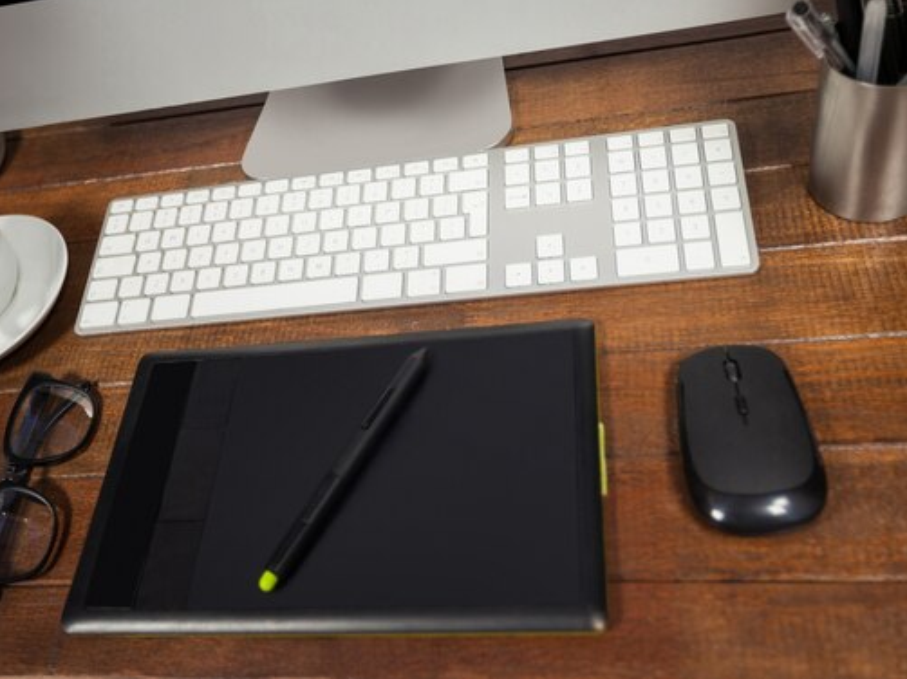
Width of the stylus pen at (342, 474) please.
1.2 centimeters
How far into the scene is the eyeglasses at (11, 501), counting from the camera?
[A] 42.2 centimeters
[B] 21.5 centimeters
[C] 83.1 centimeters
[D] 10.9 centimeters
C
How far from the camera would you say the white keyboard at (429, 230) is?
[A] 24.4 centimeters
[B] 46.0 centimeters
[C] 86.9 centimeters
C
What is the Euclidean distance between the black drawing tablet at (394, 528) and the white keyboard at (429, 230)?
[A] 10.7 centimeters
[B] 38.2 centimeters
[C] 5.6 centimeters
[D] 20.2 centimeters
D
